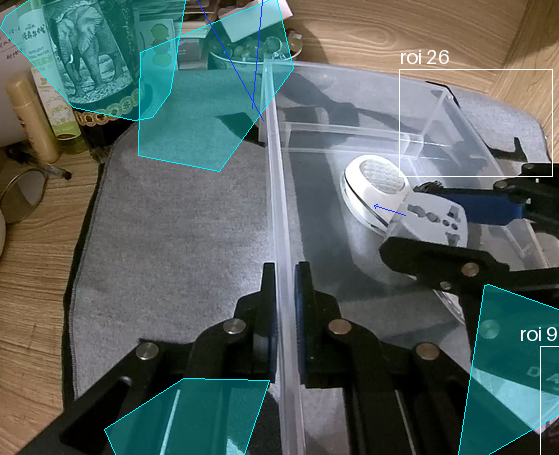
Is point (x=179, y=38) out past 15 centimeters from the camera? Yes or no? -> Yes.
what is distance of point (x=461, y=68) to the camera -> About 36.1 centimeters from the camera.
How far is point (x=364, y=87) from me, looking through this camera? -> Close to 19.3 centimeters.
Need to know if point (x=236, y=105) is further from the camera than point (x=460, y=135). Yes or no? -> Yes.
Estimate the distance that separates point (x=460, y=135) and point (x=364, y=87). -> ~8.9 centimeters
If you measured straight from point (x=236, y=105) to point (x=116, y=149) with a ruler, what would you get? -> I get 12.1 centimeters.
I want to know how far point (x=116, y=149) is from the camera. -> It's about 18.9 centimeters away.
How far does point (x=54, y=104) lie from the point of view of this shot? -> The camera is 17.7 centimeters from point (x=54, y=104).
